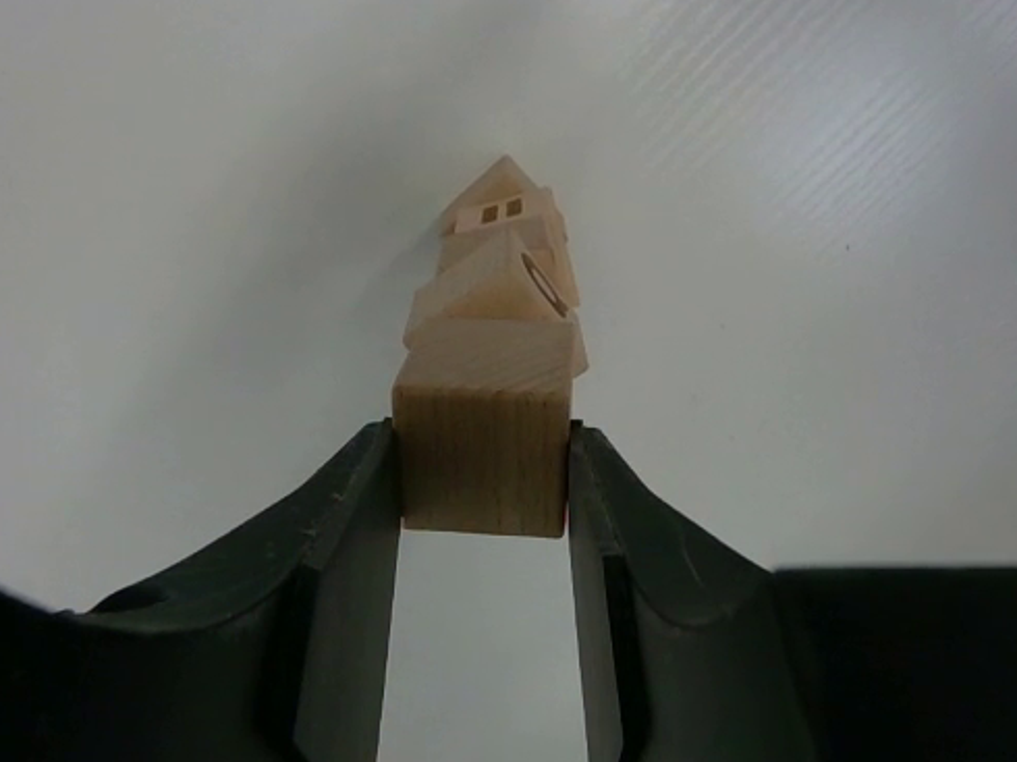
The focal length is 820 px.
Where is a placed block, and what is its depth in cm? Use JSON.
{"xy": [482, 393], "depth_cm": 14.2}
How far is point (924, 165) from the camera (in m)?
0.28
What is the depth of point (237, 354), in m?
0.30
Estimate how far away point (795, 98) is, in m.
0.27
